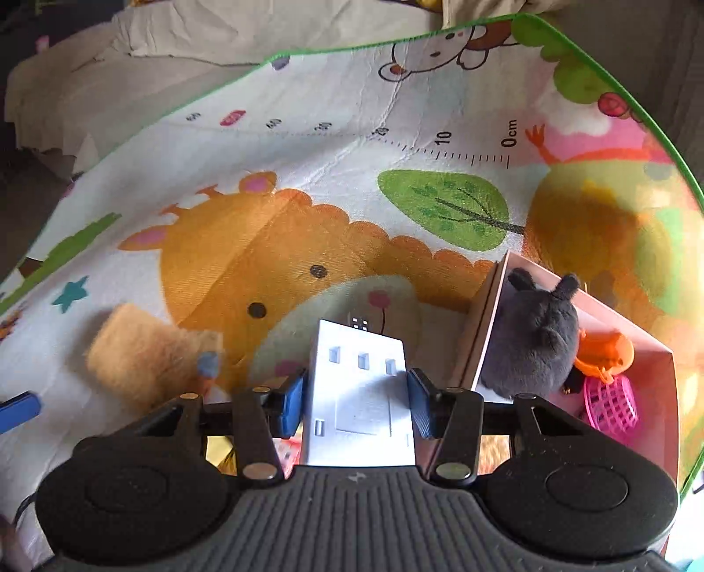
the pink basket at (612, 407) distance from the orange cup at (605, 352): 1.7 inches
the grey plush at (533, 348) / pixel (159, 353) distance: 9.1 inches
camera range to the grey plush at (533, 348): 6.9 inches
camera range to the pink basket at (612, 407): 7.0 inches
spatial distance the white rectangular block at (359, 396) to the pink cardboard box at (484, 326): 3.7 inches
